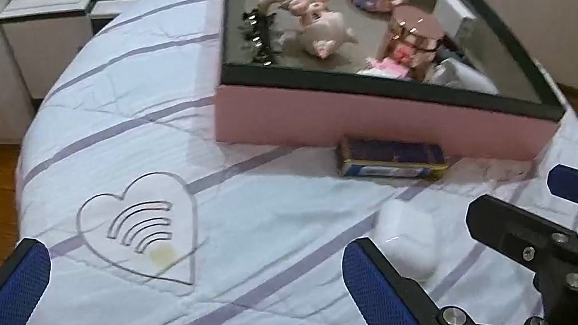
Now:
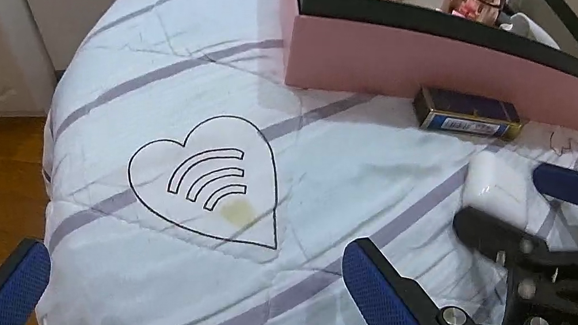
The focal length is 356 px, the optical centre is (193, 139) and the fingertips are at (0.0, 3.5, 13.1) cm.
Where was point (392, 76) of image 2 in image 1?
[314, 130]
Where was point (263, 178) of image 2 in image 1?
[186, 227]
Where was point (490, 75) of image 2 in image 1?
[414, 122]
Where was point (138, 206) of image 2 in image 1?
[84, 249]
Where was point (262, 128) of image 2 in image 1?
[188, 182]
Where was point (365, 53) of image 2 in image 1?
[283, 113]
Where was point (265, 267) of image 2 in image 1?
[183, 299]
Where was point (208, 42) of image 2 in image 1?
[150, 102]
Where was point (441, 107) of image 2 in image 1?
[358, 157]
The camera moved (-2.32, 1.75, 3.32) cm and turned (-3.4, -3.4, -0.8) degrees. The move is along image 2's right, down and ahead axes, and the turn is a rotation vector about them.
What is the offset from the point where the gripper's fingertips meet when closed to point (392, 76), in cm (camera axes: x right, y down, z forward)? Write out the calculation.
Match in image 1: (314, 130)
Lens distortion: too large to triangulate
Estimated depth ≈ 16.7 cm
Right of the camera ≈ 10.7 cm
Down from the camera ≈ -3.4 cm
Offset = (right, down, depth) - fingertips = (10.7, -3.4, 16.7) - (0.0, 3.5, 13.1) = (10.7, -6.9, 3.6) cm
Between the fingers? no
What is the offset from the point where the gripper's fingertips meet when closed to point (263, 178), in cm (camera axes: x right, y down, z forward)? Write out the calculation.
Match in image 1: (186, 227)
Lens distortion: small
Corrected for the turn = (186, 227) rotated by (3.4, 3.4, 0.8) degrees = (206, 205)
Parallax in x = 206 - 263 = -57 px
Pixels from centre = 206 - 193 = 13 px
Depth = (focal length * move right - pixels from centre * move ahead) / parallax = (356 * (-2.32) - 13 * 3.32) / (-57) = (-825.92 - 43.16) / (-57) = -869.08 / (-57) = 15.2 cm
Right of the camera = (x - centre x) * depth / focal length = (263 - 193) * 15.2 / 356 = 3.0 cm
Down from the camera = (y - centre y) * depth / focal length = (178 - 139) * 15.2 / 356 = 1.7 cm
Offset = (right, down, depth) - fingertips = (3.0, 1.7, 15.2) - (0.0, 3.5, 13.1) = (3.0, -1.8, 2.1) cm
Between the fingers? no
